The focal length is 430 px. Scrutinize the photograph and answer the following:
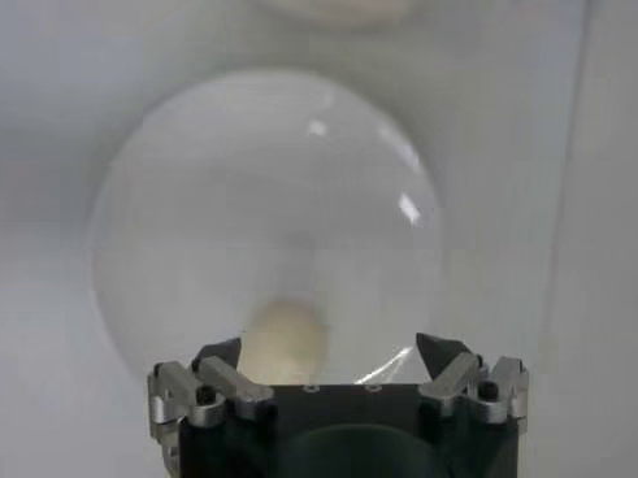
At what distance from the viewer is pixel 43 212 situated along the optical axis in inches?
12.97

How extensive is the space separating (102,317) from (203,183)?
135 millimetres

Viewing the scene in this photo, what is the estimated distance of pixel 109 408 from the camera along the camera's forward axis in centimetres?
34.9

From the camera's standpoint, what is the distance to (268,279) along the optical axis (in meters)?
0.38

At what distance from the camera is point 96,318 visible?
1.119 ft

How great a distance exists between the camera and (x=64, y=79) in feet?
1.08

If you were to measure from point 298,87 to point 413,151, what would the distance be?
0.12 meters

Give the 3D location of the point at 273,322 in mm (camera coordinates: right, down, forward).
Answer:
(-41, 75, 384)

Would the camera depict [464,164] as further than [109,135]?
Yes

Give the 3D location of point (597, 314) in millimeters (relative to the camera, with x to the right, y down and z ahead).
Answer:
(284, 78, 439)

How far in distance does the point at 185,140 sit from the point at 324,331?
0.21 meters

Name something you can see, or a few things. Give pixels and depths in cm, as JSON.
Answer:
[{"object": "bun", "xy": [285, 340], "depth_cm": 38.6}]

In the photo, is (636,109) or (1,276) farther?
(636,109)

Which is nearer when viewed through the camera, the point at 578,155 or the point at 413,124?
the point at 413,124

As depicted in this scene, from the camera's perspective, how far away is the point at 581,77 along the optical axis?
47.4 centimetres

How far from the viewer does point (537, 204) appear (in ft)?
1.54

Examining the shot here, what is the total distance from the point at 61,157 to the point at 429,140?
0.33 meters

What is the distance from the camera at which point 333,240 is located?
1.306 ft
